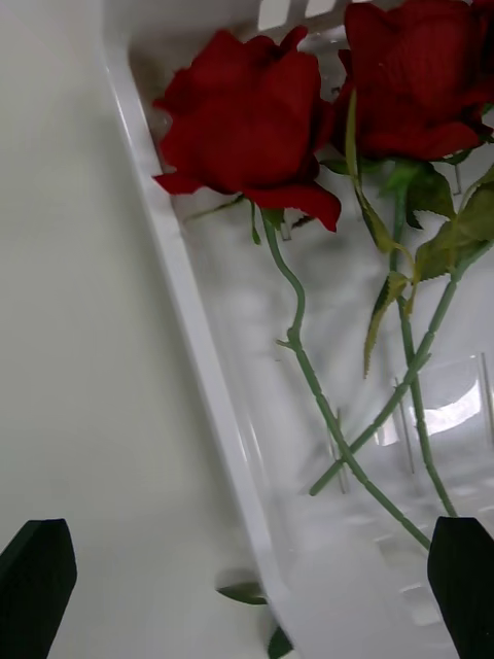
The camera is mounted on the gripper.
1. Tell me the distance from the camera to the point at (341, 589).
Roughly 252 mm
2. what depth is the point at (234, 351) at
Roughly 256 mm
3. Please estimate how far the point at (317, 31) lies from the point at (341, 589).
Roughly 327 mm
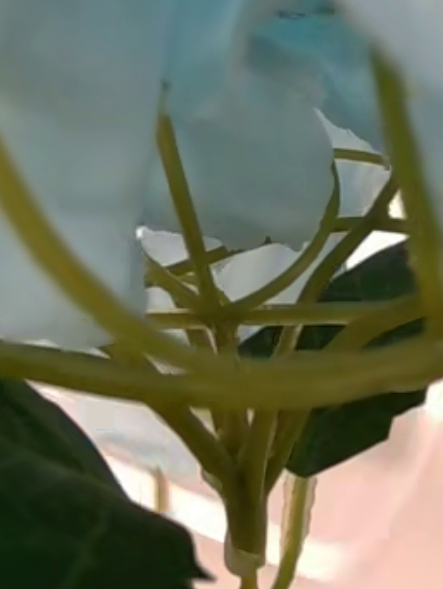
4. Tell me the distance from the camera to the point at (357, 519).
Roughly 352 mm
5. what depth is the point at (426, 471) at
Roughly 346 mm
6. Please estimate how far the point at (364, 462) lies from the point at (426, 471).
Roughly 33 mm
